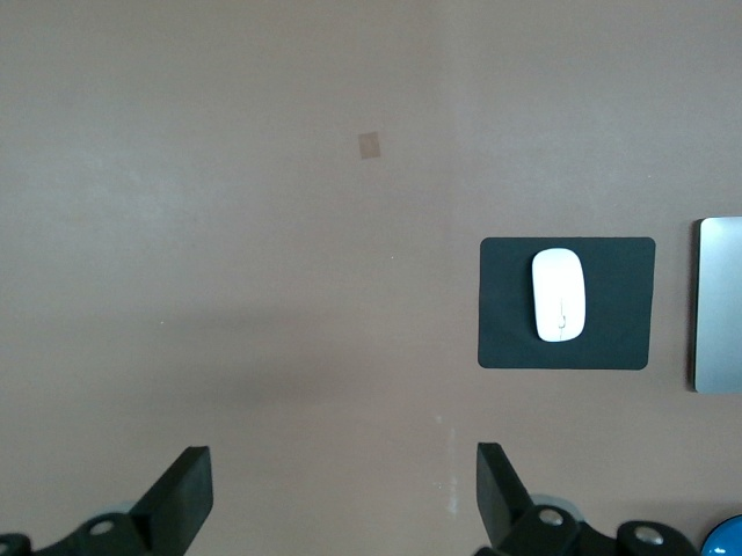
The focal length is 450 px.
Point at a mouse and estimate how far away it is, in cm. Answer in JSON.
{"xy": [554, 266], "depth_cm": 52.7}
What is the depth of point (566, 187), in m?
0.531
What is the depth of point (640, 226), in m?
0.531
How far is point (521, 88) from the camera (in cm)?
52.1
